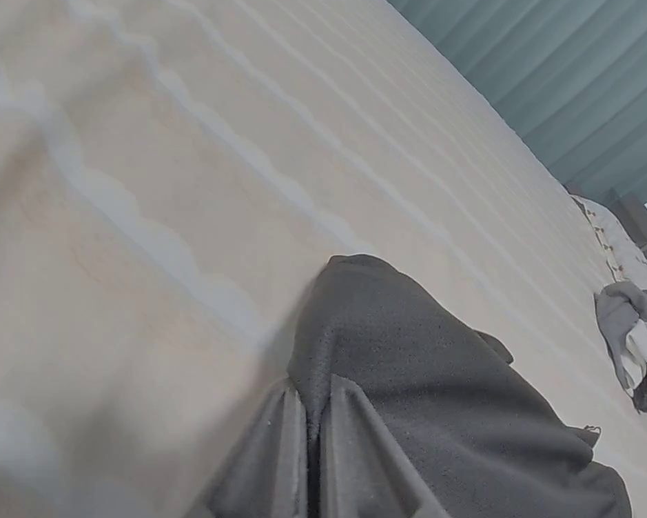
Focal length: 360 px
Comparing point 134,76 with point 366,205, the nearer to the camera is point 134,76.
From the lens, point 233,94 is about 0.188 metres away.
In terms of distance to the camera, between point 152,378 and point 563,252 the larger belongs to point 563,252.
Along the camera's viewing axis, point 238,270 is 0.138 metres out.
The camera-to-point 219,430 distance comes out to 0.104 metres.
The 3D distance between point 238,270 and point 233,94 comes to 0.112 metres.
